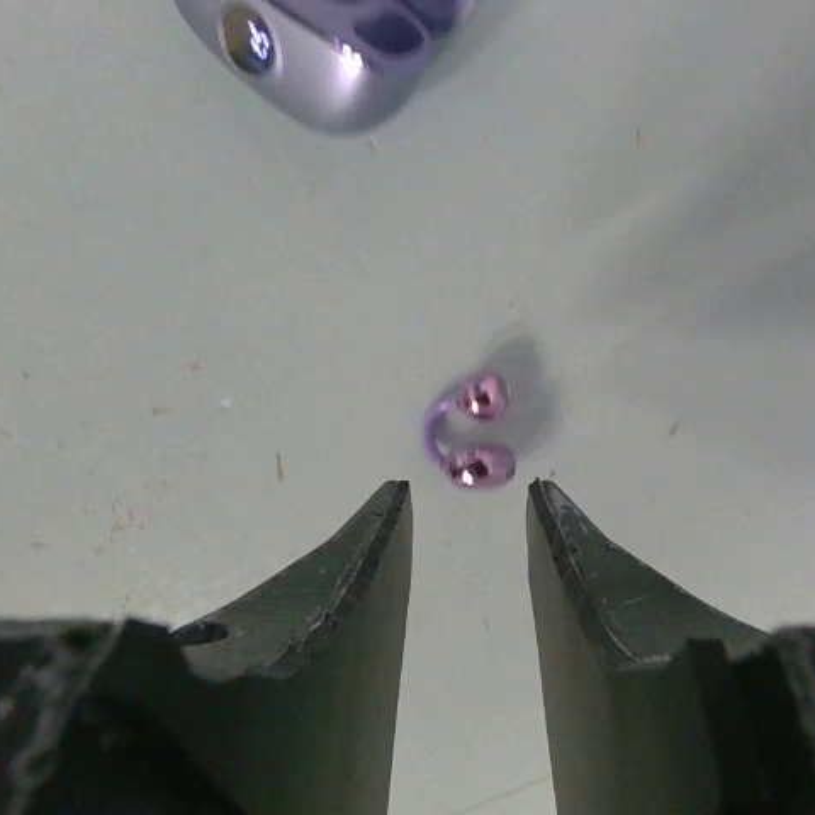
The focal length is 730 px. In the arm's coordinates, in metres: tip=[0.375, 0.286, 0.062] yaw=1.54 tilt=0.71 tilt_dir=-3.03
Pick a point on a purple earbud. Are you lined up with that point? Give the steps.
Purple earbud: at (477, 466)
Where the gripper would land if lowered straight down: (490, 444)
Gap right in the image ≈ -0.003 m
Gap up in the image ≈ -0.006 m
Image right, in the arm's axes = (cos(yaw), sin(yaw)) = (cos(1.54), sin(1.54)) = (0.031, 1.000)
Image up, in the arm's axes = (-sin(yaw), cos(yaw)) = (-1.000, 0.031)
Move = gap right × image right + gap up × image up = -0.003 × (0.031, 1.000) + (-0.006) × (-1.000, 0.031) = (0.006, -0.003) m
Target = tip + move = (0.375, 0.286) + (0.006, -0.003) = (0.381, 0.283) m
Distance to move = √(0.006² + (-0.003)²) = 0.007 m
Lined up (within 0.02 m)? 0.007 < 0.02, so yes
